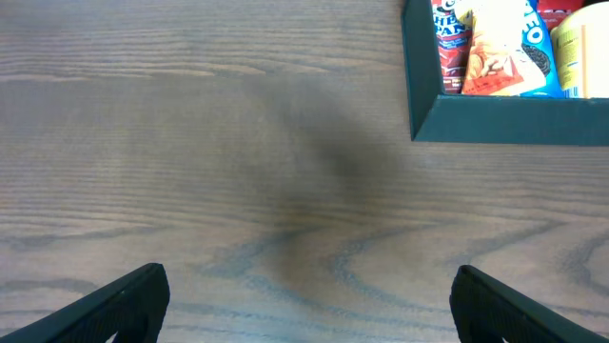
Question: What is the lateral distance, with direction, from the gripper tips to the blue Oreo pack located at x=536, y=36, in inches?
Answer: Right: 8.0 inches

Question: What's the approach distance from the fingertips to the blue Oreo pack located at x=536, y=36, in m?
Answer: 0.226 meters

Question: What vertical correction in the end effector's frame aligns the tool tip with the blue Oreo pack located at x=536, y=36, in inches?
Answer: Up: 2.4 inches

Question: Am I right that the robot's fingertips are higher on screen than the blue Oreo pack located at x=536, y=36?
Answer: No

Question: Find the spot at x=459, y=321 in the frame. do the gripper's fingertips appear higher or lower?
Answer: Higher

